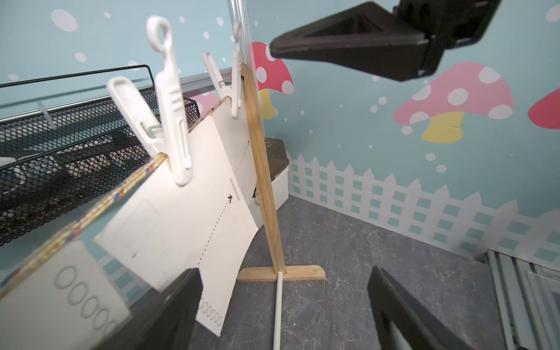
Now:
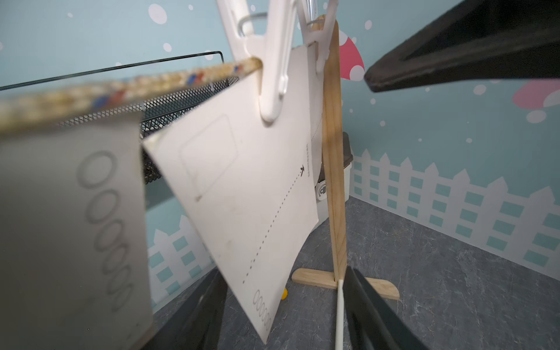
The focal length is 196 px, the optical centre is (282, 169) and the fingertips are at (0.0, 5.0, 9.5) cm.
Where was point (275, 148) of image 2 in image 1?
[195, 197]
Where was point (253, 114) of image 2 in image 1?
[169, 186]
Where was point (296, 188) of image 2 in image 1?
[226, 214]
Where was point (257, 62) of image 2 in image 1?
[164, 155]
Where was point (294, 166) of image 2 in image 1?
[220, 199]
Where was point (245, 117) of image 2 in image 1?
[162, 191]
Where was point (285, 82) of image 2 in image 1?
[188, 160]
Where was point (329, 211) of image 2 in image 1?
[261, 216]
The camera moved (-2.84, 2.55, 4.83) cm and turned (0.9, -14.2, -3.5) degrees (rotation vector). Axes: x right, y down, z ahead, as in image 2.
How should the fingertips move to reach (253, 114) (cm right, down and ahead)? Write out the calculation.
Match in image 1: (169, 186)
Lens distortion: small, but non-square pixels can throw off triangulation
Depth by eye ≈ 8.4 cm
Right of the camera ≈ -1.2 cm
Down from the camera ≈ -2.2 cm
From the fingertips = (right, down, depth) - fingertips = (-1.2, -2.2, 8.4) - (0.0, 5.0, 9.5) = (-1.2, -7.2, -1.1) cm
Would the fingertips close on that exact spot? no
